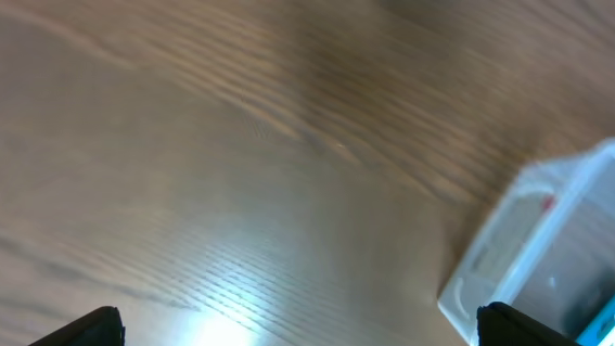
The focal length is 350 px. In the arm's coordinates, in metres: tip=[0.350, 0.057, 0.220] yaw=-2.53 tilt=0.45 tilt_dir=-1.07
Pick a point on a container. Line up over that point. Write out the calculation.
Container: pixel (564, 245)
Where the gripper would land: (297, 230)
Error right in the image ≈ 0.258 m
Error up in the image ≈ -0.014 m
Image right, in the arm's axes = (cos(yaw), sin(yaw)) = (cos(-2.53), sin(-2.53)) = (-0.819, -0.574)
Image up, in the arm's axes = (-sin(yaw), cos(yaw)) = (0.574, -0.819)
Move = error right * image right + error up * image up = 0.258 * (-0.819, -0.574) + (-0.014) * (0.574, -0.819) = (-0.219, -0.137) m
New position = tip + move = (0.350, 0.057) + (-0.219, -0.137) = (0.131, -0.080) m
Distance to move = sqrt((-0.219)^2 + (-0.137)^2) = 0.258 m
Lined up already (within 0.02 m)? 0.258 >= 0.02, so no
